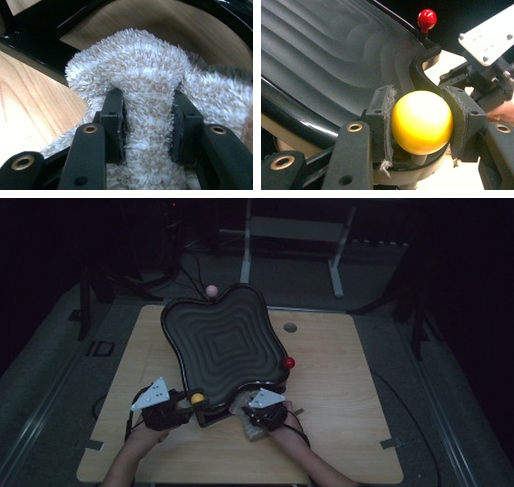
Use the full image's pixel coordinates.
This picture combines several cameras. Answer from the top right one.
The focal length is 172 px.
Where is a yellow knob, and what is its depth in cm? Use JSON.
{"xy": [422, 121], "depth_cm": 8.4}
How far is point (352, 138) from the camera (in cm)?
6.5
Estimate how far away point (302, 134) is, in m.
0.10
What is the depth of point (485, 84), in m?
0.21
